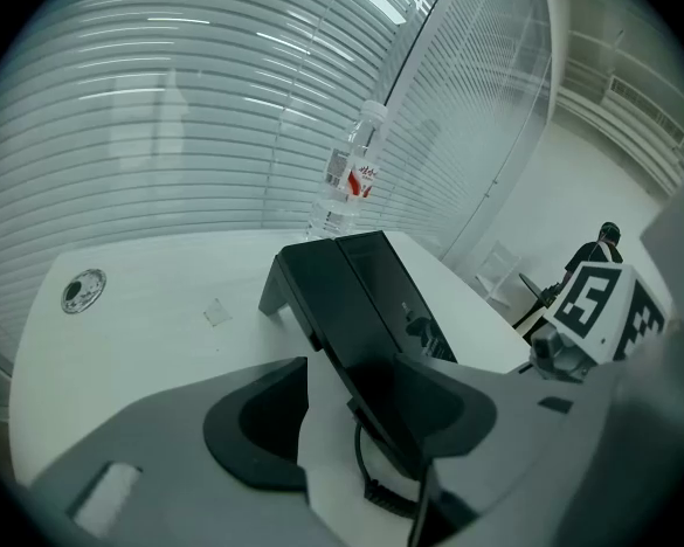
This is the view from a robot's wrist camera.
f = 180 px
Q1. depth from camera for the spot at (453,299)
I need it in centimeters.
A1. Depth: 34.8 centimeters.

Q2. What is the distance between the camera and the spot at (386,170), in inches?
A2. About 15.7 inches from the camera.

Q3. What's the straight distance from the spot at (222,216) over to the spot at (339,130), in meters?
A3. Around 0.263 meters.

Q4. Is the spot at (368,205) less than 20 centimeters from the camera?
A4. no

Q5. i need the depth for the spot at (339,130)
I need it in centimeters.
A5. Looks like 27.5 centimeters.

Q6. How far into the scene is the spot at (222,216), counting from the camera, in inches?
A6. Looks like 10.4 inches.

